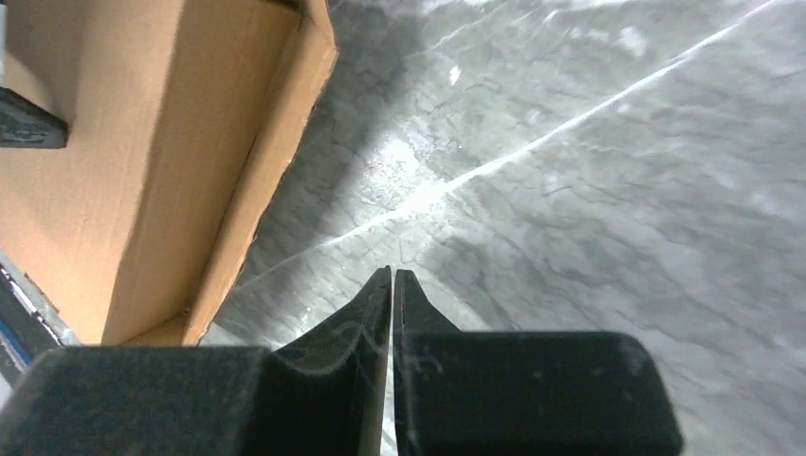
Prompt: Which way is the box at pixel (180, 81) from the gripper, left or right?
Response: My answer: left.

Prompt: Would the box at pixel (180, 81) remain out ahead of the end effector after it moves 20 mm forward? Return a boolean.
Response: true

